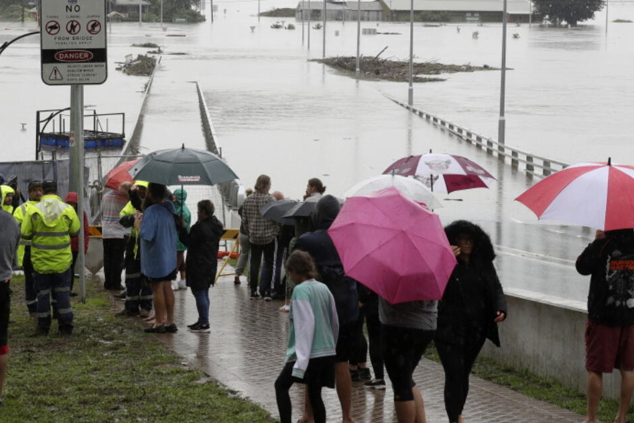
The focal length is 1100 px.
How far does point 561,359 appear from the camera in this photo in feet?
32.4

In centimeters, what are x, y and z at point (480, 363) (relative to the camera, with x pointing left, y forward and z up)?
(-160, 1086, -149)

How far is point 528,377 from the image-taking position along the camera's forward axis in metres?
10.2

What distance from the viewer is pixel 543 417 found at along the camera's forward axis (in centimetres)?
863

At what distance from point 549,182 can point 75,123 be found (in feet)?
23.9

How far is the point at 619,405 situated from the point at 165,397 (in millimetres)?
3449

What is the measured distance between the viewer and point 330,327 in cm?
742

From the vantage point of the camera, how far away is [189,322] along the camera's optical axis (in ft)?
40.6

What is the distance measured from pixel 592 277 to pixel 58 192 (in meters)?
11.8

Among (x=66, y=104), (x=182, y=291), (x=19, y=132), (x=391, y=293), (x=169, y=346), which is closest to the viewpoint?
(x=391, y=293)

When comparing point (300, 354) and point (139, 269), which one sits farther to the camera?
point (139, 269)

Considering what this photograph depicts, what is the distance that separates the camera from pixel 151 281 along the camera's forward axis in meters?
11.5

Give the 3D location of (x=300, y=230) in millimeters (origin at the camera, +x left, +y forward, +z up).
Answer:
(147, 9840, -168)

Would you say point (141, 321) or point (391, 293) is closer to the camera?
point (391, 293)

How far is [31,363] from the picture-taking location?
9.84 m

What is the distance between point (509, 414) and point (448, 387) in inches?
41.5

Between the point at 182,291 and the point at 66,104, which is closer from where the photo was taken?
the point at 182,291

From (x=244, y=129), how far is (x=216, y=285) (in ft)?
106

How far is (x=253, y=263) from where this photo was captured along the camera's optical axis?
14342 mm

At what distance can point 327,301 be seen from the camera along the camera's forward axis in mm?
7360

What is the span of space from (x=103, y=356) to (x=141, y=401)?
1865 mm

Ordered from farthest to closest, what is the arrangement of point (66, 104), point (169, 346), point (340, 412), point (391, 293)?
point (66, 104), point (169, 346), point (340, 412), point (391, 293)

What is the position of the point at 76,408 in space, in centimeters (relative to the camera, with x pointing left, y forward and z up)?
(180, 820, -147)
